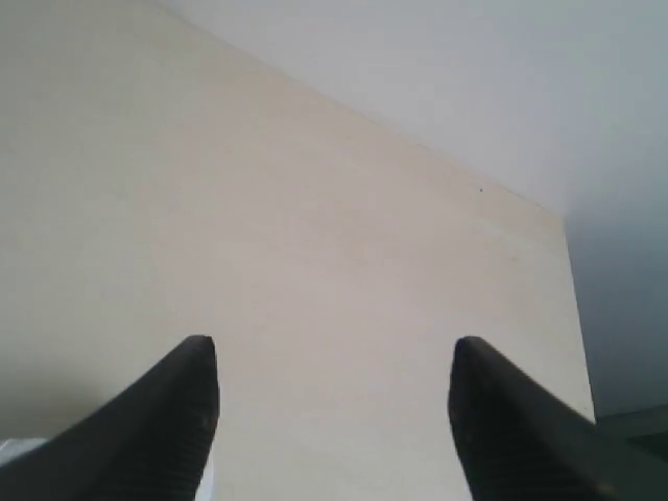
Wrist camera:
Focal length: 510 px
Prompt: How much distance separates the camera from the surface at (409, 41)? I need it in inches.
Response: 14.3

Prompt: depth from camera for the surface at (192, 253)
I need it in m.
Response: 0.293

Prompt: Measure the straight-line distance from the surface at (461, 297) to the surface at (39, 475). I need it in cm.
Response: 34.4

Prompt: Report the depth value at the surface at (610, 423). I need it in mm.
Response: 844

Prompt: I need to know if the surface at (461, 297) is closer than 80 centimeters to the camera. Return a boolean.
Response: true

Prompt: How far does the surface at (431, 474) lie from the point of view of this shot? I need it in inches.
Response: 12.0

